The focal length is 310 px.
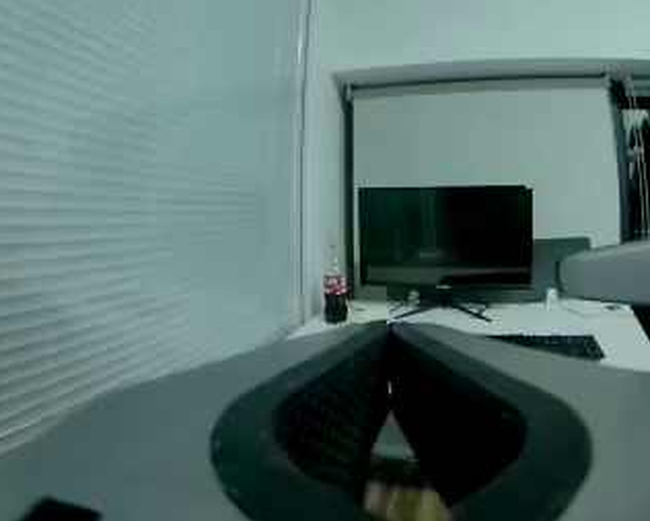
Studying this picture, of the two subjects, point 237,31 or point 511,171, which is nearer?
point 237,31

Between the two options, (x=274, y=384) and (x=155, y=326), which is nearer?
(x=274, y=384)

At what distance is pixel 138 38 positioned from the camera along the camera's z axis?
48.2 cm

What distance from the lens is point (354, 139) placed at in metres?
1.482

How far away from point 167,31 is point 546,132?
4.916 ft

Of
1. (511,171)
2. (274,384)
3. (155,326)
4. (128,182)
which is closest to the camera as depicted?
(274,384)

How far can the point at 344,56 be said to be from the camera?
1279 mm

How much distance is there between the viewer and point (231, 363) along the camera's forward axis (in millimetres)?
92

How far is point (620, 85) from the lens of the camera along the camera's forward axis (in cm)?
95.7

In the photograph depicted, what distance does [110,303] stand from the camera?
53.6 cm

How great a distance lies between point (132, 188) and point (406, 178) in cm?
116.6

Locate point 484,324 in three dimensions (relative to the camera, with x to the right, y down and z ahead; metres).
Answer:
(0.512, 0.234, 0.972)

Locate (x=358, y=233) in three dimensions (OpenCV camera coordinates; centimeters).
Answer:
(12.7, -9.9, 118.8)

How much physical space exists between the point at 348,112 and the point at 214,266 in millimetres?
1161

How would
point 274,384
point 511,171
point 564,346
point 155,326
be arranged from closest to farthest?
point 274,384, point 155,326, point 564,346, point 511,171

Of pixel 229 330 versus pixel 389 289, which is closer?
pixel 229 330

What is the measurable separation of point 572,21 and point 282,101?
4.517 feet

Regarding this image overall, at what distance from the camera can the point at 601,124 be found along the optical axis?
3.257 feet

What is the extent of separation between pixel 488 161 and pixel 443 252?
554 mm

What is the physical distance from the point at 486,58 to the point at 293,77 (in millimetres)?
858

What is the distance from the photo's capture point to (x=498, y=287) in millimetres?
1012

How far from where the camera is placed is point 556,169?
1120 millimetres

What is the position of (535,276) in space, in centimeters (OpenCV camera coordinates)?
(79.2, 10.5, 105.0)
